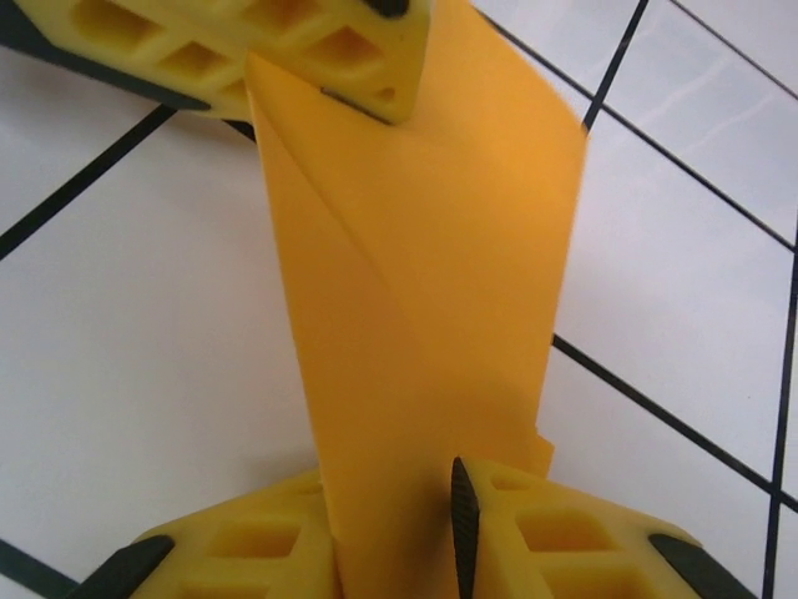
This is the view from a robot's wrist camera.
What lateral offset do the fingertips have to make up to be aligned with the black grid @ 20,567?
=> left 6.6 cm
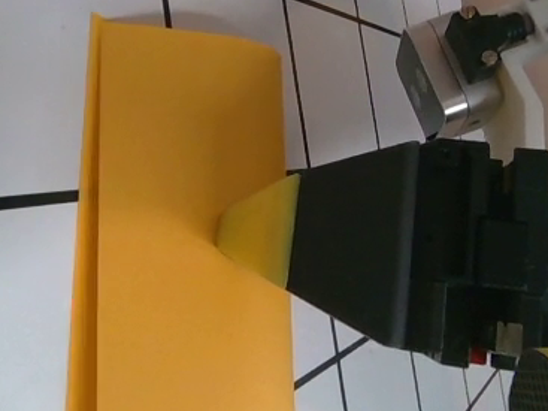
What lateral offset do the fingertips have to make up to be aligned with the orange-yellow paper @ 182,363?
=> left 1.5 cm
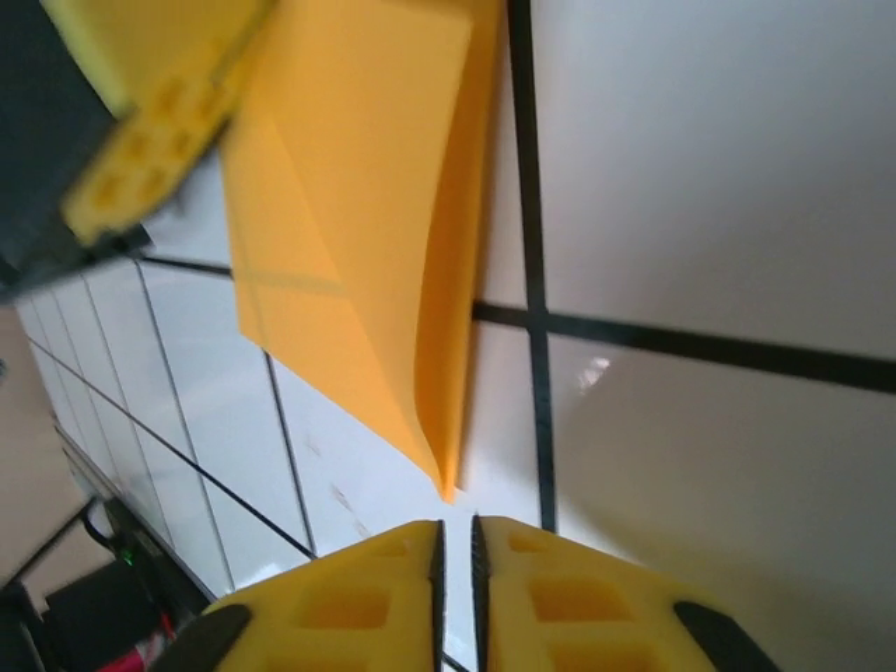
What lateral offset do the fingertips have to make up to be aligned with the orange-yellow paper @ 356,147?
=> left 2.0 cm
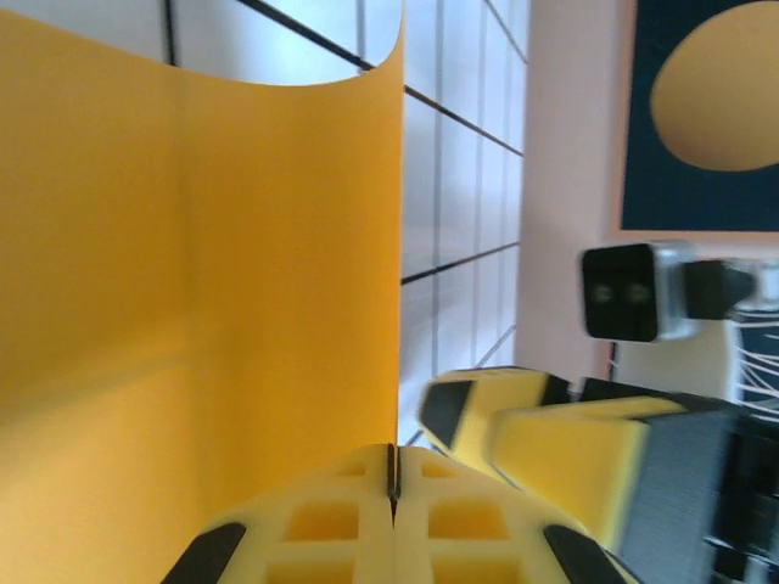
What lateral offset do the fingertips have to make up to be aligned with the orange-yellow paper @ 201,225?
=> left 5.3 cm
